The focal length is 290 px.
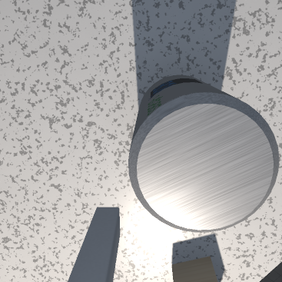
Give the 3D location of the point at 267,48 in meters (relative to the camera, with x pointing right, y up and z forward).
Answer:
(0.099, 0.073, 0.223)

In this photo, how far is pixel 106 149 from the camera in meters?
0.252

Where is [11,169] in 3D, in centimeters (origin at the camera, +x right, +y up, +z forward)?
(-11.9, -2.6, 26.1)

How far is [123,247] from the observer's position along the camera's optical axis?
280mm

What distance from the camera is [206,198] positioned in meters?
0.128

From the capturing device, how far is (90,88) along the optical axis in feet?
0.776

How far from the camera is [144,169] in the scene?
0.410ft

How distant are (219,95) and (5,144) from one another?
20.7 centimetres

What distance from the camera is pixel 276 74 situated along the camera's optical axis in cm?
22.9

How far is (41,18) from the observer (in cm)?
22.2

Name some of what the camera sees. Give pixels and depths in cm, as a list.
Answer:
- can (200, 156): 12.2 cm

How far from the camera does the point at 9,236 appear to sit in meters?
0.281
